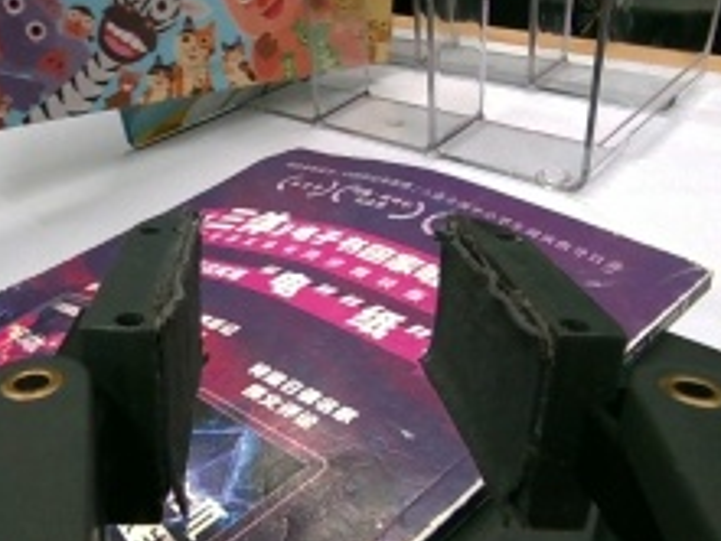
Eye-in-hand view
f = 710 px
I want to know how far the surface at (350, 386) is from the camera.
Answer:
17.8 cm
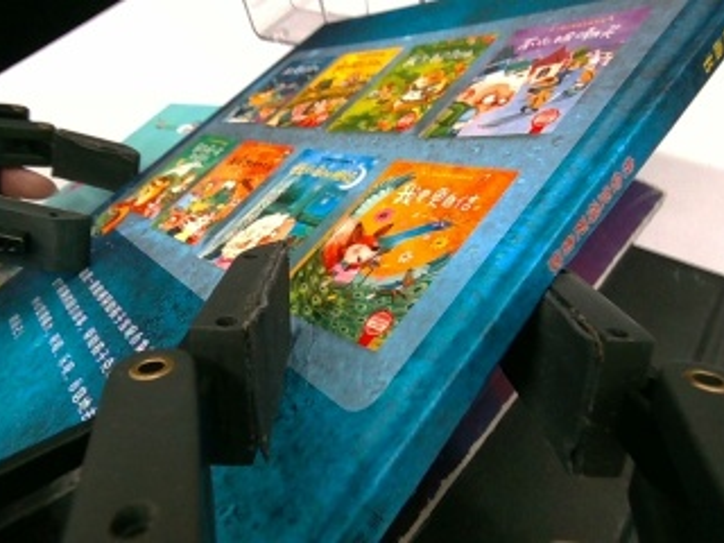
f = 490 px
I want to know how far the surface at (559, 263) is from the camera.
Answer:
8.6 cm
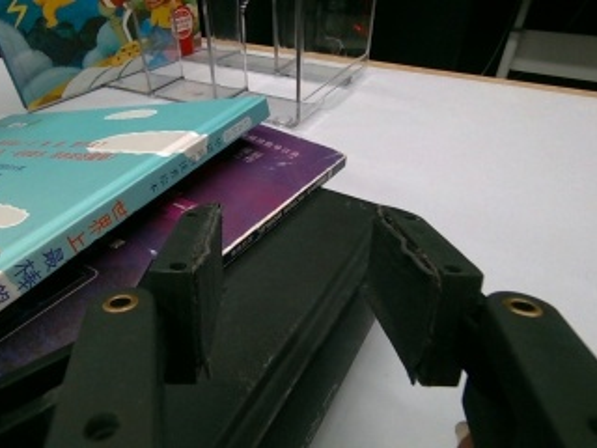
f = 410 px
I want to know how far the surface at (271, 96) is from the camera.
Answer:
36.3 cm
